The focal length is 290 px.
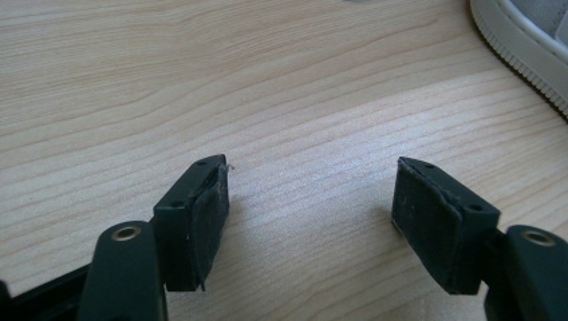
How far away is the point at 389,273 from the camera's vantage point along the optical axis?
97mm

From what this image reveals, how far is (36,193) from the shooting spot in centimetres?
11.0

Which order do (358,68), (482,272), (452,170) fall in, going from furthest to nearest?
(358,68)
(452,170)
(482,272)

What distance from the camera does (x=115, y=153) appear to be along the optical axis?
0.119 m

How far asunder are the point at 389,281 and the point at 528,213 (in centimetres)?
6.1

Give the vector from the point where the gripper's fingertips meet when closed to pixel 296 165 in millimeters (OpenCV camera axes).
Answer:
(-5, -6, 4)

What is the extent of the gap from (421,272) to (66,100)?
6.46 inches

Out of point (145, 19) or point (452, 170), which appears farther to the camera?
point (145, 19)

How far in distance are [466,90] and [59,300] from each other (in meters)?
0.168

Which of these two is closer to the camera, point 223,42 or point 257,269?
point 257,269

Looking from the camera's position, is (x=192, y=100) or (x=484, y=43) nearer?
(x=192, y=100)

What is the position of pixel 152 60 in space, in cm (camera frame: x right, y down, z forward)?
(-6.7, -5.1, 14.6)

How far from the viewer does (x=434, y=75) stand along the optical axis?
14.3 cm

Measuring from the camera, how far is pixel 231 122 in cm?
12.8

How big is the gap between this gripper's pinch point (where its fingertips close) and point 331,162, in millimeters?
13

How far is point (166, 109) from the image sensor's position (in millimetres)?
131

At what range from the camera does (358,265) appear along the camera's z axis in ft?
0.321

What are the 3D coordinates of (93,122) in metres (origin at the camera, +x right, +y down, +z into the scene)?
(-0.084, -0.017, 0.127)

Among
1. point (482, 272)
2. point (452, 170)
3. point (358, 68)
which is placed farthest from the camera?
point (358, 68)

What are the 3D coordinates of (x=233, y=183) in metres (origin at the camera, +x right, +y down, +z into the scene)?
(-0.020, 0.009, 0.113)

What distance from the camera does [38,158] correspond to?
0.386 feet

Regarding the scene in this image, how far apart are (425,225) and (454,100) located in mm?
85

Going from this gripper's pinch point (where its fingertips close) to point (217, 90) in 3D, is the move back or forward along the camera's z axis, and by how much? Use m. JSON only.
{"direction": "forward", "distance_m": 0.024}

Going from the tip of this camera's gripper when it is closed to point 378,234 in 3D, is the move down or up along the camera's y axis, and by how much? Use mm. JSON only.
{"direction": "down", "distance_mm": 19}

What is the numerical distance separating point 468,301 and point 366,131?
0.231ft

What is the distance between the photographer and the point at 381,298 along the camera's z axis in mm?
93

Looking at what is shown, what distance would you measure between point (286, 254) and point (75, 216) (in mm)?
78
